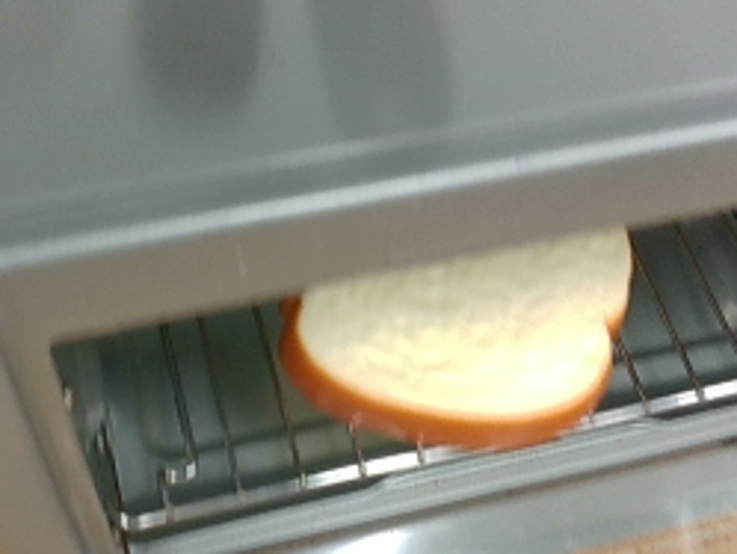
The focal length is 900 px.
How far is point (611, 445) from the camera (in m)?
0.322
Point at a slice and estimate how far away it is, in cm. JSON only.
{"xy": [480, 351], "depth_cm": 25.7}
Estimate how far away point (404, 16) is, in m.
0.189
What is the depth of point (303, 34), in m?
0.186
